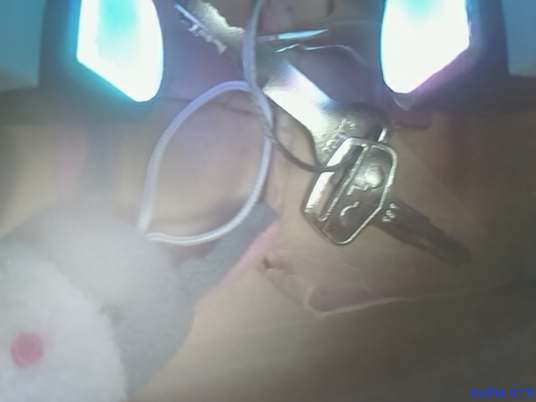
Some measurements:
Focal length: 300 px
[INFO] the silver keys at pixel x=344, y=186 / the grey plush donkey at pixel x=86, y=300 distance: 62 mm
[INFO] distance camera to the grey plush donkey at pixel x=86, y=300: 43 mm
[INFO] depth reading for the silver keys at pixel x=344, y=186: 79 mm
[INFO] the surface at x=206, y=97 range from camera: 74 mm
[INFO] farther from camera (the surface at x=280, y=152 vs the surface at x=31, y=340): The surface at x=280, y=152
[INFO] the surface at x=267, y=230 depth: 63 mm
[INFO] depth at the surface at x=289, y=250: 77 mm
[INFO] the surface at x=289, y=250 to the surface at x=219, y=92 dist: 44 mm
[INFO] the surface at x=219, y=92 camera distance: 75 mm
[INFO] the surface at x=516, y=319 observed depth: 79 mm
